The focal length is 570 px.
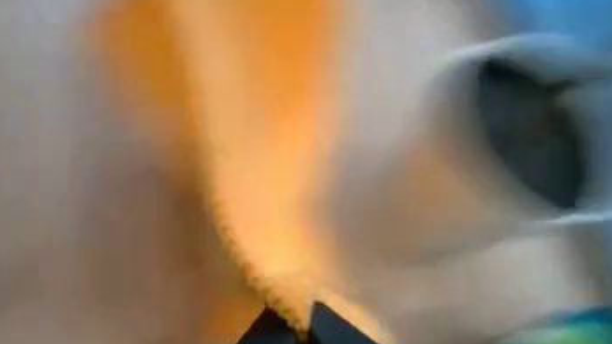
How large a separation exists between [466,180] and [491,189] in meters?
0.020

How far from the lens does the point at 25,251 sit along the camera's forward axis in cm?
38.1

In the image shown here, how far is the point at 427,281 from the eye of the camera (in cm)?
48.0

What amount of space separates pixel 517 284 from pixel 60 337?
0.378 meters

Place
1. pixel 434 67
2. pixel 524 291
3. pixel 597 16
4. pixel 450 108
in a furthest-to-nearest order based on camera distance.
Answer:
pixel 597 16 > pixel 434 67 > pixel 524 291 > pixel 450 108

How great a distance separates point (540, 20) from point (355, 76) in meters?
0.255

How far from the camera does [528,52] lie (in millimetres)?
465

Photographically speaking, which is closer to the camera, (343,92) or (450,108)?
(450,108)

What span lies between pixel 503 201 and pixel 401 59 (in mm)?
253

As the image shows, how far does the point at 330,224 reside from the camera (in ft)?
1.561

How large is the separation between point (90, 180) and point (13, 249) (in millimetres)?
77

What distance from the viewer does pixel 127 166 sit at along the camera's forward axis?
0.438 metres

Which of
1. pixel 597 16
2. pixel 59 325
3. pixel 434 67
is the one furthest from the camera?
pixel 597 16

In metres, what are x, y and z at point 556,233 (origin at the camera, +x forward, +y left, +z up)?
(0.549, -0.228, -0.058)

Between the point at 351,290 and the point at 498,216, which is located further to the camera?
the point at 351,290

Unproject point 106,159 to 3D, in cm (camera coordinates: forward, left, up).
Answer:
(43.5, 15.6, 1.0)

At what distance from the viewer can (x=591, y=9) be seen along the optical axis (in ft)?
2.359

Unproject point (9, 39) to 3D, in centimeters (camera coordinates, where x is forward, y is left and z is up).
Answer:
(45.5, 24.3, 10.9)

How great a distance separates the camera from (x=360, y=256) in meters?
0.471

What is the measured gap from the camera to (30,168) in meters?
0.411

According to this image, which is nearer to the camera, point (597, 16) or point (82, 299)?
point (82, 299)

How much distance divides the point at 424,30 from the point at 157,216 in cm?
34.8

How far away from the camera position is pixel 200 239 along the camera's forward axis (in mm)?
430
